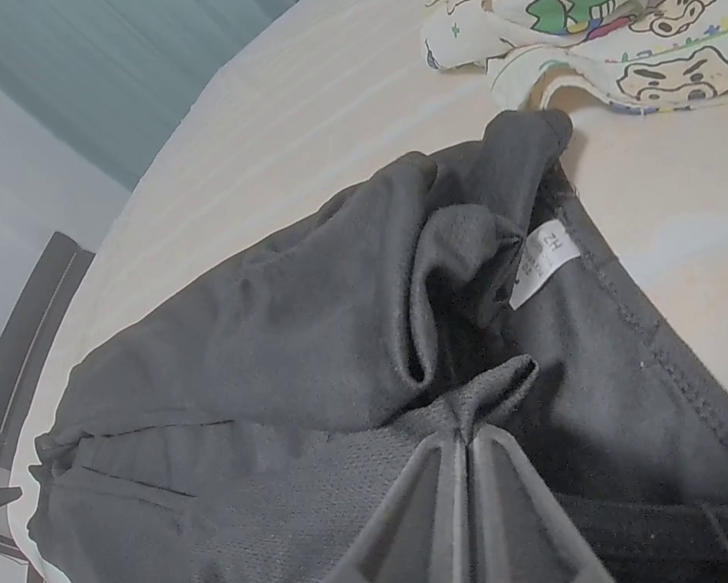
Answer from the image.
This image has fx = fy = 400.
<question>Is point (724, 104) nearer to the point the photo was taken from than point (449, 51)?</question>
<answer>Yes</answer>
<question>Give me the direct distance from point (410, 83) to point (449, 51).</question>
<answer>6.1 cm</answer>
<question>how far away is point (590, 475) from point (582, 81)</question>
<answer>14.1 cm</answer>
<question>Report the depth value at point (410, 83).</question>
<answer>26.0 cm</answer>
